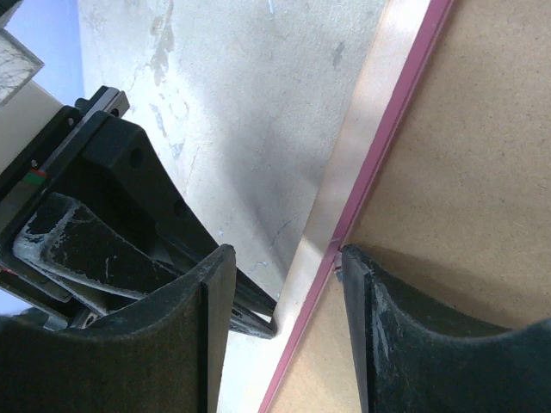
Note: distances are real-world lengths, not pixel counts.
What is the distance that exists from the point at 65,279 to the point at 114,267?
16mm

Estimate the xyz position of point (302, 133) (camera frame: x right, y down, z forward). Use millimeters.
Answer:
(13, -34, 177)

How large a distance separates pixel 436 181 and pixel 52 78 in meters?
0.603

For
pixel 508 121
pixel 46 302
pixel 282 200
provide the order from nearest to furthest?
pixel 508 121 < pixel 46 302 < pixel 282 200

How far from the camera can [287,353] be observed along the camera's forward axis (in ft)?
0.656

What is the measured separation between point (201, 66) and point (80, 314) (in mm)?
164

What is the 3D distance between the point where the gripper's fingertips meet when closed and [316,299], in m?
0.038

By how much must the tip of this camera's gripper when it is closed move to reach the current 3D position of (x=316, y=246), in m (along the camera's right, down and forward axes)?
(0.012, -0.001, 0.005)

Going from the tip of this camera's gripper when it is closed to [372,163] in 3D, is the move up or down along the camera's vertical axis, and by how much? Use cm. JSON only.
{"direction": "up", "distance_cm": 3.3}

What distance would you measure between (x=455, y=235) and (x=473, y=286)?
0.67 inches

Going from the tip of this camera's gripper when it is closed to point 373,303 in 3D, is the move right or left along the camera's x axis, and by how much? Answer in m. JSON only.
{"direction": "right", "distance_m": 0.019}

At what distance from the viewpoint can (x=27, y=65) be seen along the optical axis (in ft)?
0.272

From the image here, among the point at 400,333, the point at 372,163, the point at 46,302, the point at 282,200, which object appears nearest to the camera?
the point at 400,333

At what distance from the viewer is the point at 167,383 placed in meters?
0.069

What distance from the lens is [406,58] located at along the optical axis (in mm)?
107

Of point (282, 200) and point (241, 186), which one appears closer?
point (282, 200)

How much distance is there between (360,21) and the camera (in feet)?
0.455

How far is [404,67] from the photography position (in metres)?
0.109

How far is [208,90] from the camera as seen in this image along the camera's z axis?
24.5cm

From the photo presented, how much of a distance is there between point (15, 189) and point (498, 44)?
0.482 feet

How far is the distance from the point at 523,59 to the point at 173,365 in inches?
4.28

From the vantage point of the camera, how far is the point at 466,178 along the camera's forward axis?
4.36 inches

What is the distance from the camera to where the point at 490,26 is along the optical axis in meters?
0.096

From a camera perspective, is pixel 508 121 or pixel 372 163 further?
pixel 372 163

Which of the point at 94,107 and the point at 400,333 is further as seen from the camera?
the point at 94,107

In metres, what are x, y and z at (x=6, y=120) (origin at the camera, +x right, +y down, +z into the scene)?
(-0.083, -0.026, 0.118)

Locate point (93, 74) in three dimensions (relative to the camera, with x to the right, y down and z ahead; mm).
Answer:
(-230, -167, 485)
